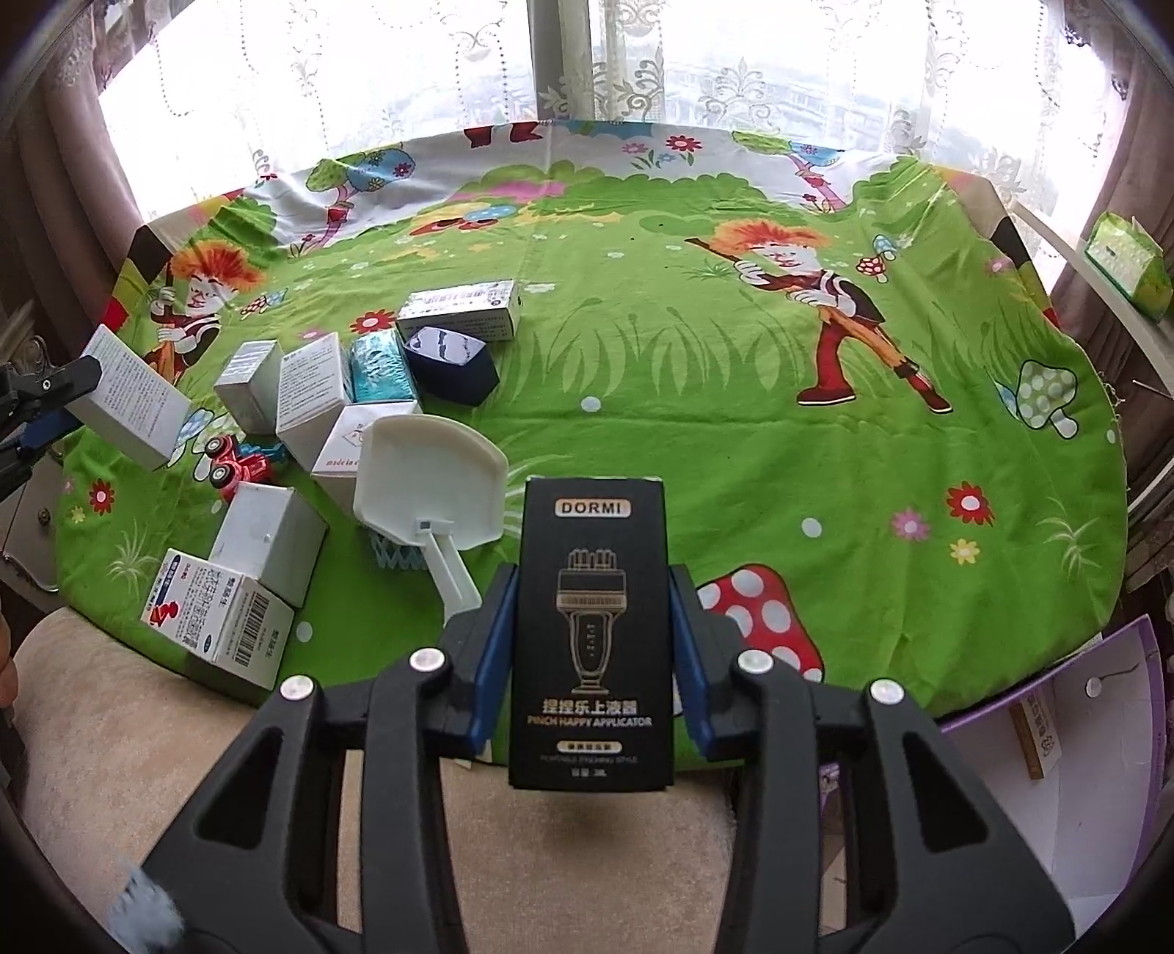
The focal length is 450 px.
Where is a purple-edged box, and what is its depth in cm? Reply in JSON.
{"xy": [450, 365], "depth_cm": 21.5}
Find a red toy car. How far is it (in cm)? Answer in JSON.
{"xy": [230, 468], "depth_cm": 17.2}
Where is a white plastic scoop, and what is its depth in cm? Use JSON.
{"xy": [430, 485], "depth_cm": 15.8}
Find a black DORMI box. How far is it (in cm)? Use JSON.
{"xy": [593, 641], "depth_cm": 9.8}
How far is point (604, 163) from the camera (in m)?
0.46
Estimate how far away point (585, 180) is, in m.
0.45
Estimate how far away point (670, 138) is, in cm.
46.2
